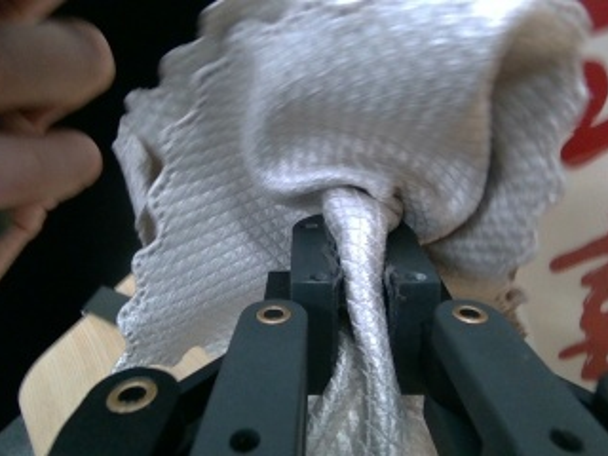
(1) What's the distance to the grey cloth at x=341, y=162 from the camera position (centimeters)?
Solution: 9.1 centimeters
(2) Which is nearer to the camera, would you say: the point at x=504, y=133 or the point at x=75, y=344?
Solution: the point at x=504, y=133
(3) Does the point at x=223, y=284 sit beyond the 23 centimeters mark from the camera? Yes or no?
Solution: no
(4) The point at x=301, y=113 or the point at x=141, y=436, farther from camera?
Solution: the point at x=301, y=113
